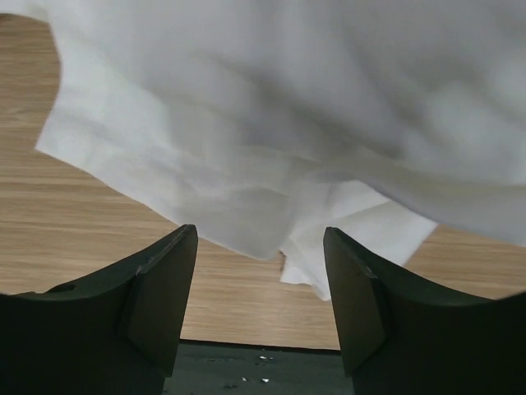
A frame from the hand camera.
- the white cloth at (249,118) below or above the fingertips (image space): above
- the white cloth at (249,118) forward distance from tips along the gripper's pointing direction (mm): 51
